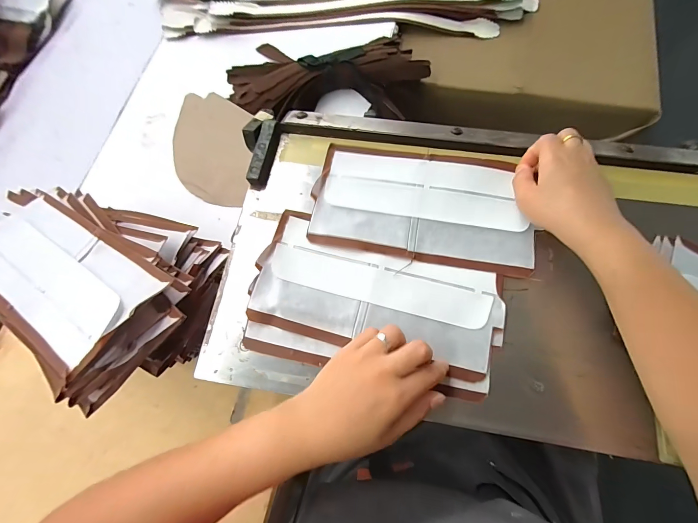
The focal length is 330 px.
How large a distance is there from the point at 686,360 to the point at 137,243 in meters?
0.480

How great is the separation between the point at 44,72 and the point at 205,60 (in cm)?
31.9

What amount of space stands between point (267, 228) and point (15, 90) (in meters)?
0.676

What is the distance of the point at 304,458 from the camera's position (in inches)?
9.02

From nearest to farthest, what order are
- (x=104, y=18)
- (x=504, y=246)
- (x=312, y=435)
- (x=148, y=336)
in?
1. (x=312, y=435)
2. (x=148, y=336)
3. (x=504, y=246)
4. (x=104, y=18)

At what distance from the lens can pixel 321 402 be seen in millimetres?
244

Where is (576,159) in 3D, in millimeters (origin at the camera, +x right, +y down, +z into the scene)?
(200, -89, 286)

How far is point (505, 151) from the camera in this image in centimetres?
35.9

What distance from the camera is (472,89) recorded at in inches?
22.61

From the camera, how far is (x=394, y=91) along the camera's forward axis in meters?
0.572

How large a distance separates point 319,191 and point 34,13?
2.476ft

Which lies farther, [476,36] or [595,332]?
[476,36]

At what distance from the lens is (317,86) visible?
1.745ft

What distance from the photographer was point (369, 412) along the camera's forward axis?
0.232m

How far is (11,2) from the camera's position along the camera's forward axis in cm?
64.0

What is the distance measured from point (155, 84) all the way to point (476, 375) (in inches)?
27.95

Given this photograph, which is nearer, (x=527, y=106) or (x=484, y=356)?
(x=484, y=356)

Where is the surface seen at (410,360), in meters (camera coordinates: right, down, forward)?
(0.047, 0.075, 0.248)

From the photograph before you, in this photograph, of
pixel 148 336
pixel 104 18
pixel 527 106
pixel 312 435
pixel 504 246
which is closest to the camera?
pixel 312 435

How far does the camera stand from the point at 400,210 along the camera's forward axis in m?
0.342

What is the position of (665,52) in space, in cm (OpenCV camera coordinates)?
(183.7, -121.2, 188.5)

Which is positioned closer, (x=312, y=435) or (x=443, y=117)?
(x=312, y=435)

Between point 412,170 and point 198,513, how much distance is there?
34.9 cm
